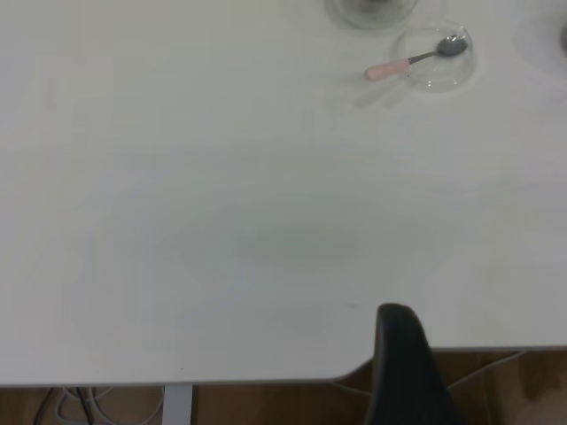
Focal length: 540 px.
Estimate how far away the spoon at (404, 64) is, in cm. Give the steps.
Real size ≈ 11.8 cm
Edge pixels: (368, 79), (465, 40)
Size in pixels = √((465 - 368)² + (79 - 40)²) = 105 px
Depth = focal length · real size / size in pixels = 540 · 11.8 / 105 = 60.7 cm
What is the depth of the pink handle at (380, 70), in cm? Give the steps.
Real size ≈ 5.1 cm
Edge pixels: (365, 76), (408, 62)
Size in pixels = √((408 - 365)² + (76 - 62)²) = 45 px
Depth = focal length · real size / size in pixels = 540 · 5.1 / 45 = 61.2 cm
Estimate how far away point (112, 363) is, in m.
0.45
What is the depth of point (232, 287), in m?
0.48
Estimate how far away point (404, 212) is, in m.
0.51
